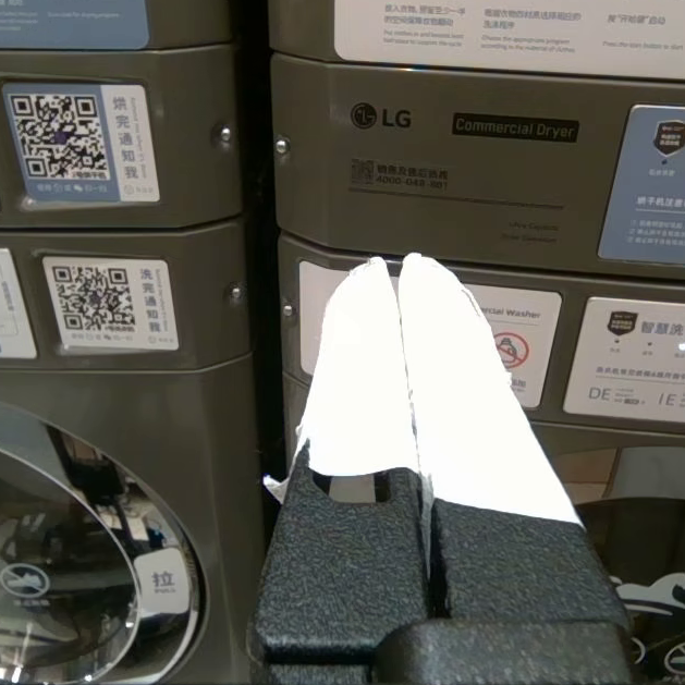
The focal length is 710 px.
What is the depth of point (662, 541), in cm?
63.5
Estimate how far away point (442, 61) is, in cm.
42.7
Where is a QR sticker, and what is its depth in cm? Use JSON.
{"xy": [60, 134], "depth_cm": 49.8}
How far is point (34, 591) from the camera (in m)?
0.787
